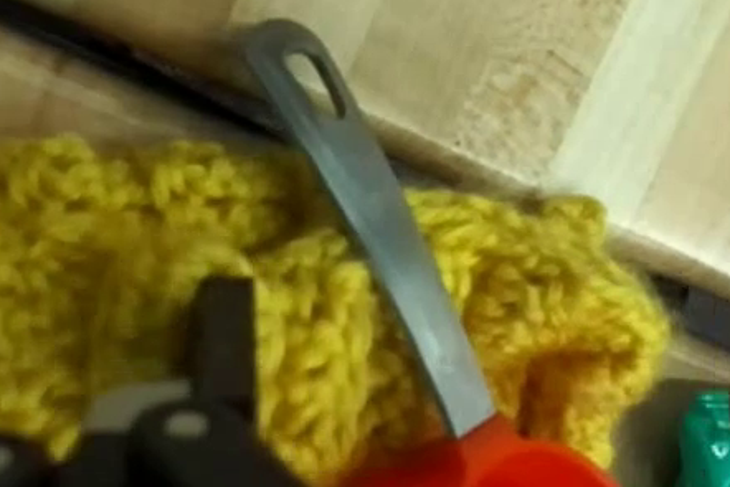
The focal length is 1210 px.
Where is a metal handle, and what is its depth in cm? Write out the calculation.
Position in the image: (354, 170)
Endpoints: (268, 21), (488, 418)
Size in the image = sqrt((488 - 268)^2 + (418 - 21)^2) = 454 px
True size ≈ 7.6 cm
Distance from the camera = focal length * true size / size in the image = 1210 * 7.6 / 454 = 20.3 cm
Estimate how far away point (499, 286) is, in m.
0.203
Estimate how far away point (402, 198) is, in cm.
19.8
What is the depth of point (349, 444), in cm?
18.8
